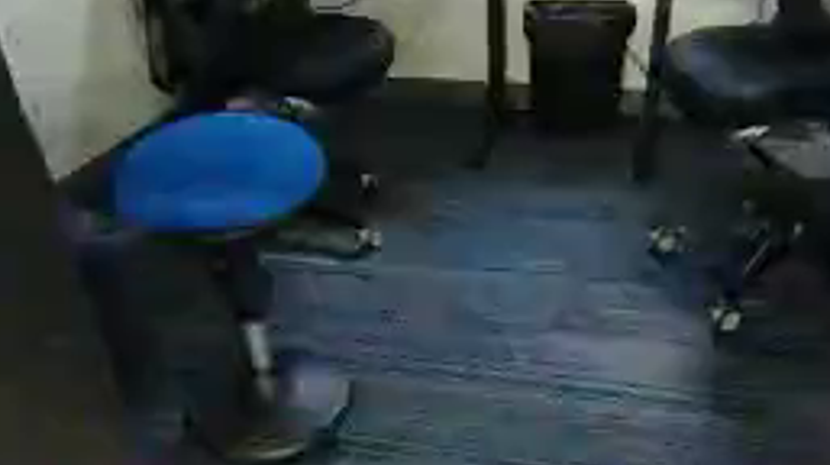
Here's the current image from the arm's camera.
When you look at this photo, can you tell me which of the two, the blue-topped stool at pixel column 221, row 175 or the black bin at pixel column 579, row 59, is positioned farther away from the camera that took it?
black bin

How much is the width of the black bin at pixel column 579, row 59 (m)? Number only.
0.303

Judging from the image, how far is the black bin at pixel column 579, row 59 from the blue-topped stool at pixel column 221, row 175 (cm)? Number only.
174.9

